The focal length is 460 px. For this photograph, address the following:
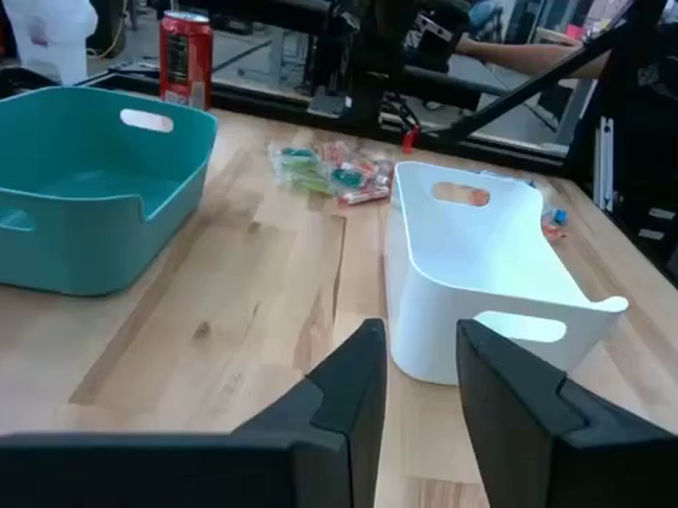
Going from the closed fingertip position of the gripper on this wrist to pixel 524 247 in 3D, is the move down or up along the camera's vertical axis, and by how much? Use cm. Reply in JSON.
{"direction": "up", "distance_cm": 2.6}

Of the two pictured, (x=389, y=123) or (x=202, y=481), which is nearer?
(x=202, y=481)

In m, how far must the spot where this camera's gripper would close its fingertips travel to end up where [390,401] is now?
0.182

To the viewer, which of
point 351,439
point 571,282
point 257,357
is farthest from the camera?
point 571,282

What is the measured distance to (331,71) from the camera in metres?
0.884

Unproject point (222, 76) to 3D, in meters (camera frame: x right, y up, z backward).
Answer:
(-0.203, 0.312, -0.826)

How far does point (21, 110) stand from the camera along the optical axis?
1.242ft

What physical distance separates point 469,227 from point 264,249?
0.632 ft

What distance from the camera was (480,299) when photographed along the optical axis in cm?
24.6

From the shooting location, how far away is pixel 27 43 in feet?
10.923

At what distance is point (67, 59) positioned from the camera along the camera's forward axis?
3378 millimetres

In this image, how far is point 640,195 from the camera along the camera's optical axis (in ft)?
2.395

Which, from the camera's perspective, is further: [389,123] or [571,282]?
[389,123]

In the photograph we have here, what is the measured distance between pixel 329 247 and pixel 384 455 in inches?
8.29

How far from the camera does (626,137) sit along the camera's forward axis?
701 millimetres

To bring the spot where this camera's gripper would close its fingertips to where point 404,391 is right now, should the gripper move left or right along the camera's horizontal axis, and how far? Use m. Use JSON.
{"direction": "right", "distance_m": 0.021}

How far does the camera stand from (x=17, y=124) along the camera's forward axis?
0.377m

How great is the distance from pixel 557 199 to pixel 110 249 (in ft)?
1.867

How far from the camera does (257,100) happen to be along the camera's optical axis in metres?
0.728

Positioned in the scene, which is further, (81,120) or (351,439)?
(81,120)

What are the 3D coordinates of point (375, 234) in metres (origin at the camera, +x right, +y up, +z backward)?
(0.036, 0.019, -0.453)

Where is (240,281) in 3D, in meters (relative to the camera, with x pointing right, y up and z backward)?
(-0.073, -0.021, -0.355)

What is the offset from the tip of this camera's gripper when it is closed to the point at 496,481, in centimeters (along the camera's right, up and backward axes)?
(0.8, -2.0, 3.0)

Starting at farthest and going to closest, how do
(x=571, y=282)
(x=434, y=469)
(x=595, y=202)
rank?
(x=595, y=202) → (x=571, y=282) → (x=434, y=469)

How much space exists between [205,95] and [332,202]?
29.3 cm

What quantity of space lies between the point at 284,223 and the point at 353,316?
0.143 m

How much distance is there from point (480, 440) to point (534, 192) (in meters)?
0.362
